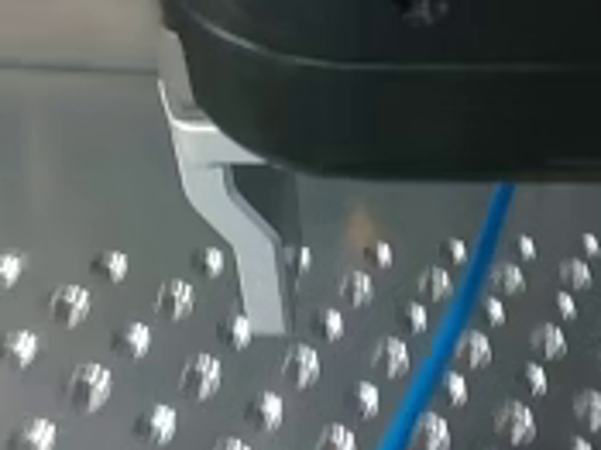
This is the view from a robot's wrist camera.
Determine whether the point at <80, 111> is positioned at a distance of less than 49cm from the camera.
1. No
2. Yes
2.
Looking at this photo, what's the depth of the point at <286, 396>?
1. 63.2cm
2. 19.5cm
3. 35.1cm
2.
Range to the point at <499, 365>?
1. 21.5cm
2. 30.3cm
1.
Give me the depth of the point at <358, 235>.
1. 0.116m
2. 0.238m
2.
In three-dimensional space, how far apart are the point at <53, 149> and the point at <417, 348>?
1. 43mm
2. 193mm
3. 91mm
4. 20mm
3.
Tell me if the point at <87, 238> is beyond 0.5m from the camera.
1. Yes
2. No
2.
